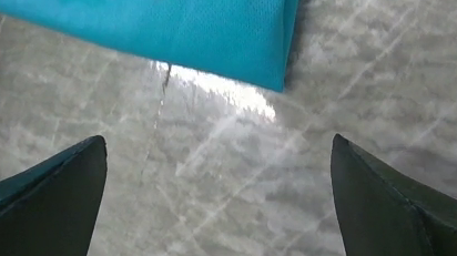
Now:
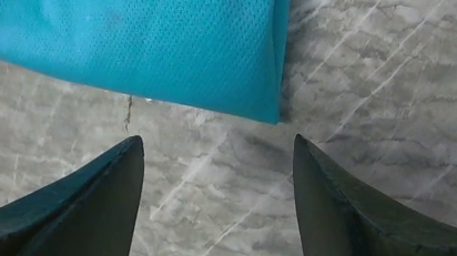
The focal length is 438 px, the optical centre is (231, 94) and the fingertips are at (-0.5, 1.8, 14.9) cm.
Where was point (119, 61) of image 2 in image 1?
[160, 32]
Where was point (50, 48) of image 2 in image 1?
[102, 20]
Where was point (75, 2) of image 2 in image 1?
out of view
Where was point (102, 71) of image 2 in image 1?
[145, 41]
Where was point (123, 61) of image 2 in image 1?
[163, 32]
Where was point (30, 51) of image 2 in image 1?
[85, 23]
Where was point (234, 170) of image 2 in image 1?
[256, 127]
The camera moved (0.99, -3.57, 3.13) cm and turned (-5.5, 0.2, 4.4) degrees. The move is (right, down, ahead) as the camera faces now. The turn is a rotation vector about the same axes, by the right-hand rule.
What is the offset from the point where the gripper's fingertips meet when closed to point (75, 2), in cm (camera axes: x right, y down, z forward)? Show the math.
In image 1: out of view, so can't triangulate
Depth ≈ 16.2 cm
Right of the camera = (x - centre x) · depth / focal length = (75 - 231) · 16.2 / 438 = -5.8 cm
Down from the camera = (y - centre y) · depth / focal length = (2 - 94) · 16.2 / 438 = -3.4 cm
Offset = (right, down, depth) - fingertips = (-5.8, -3.4, 16.2) - (-0.5, 1.8, 14.9) = (-5.3, -5.2, 1.3) cm
Would the fingertips close on that exact spot? no
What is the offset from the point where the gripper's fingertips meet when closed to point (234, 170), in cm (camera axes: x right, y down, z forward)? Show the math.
In image 1: (256, 127)
Lens distortion: small
With the camera's turn undone = (256, 127) rotated by (5.5, -0.2, -4.4) degrees = (255, 83)
Parallax in y = 83 - 170 = -87 px
Pixels from centre = 83 - 94 = -11 px
Depth = (focal length · move down - pixels from centre · move ahead) / parallax = (438 · (-3.57) - (-11) · 3.13) / (-87) = (-1563.66 - (-34.43)) / (-87) = -1529.23 / (-87) = 17.6 cm
Right of the camera = (x - centre x) · depth / focal length = (234 - 231) · 17.6 / 438 = 0.1 cm
Down from the camera = (y - centre y) · depth / focal length = (170 - 94) · 17.6 / 438 = 3.1 cm
Offset = (right, down, depth) - fingertips = (0.1, 3.1, 17.6) - (-0.5, 1.8, 14.9) = (0.6, 1.3, 2.7) cm
Would the fingertips close on that exact spot? no
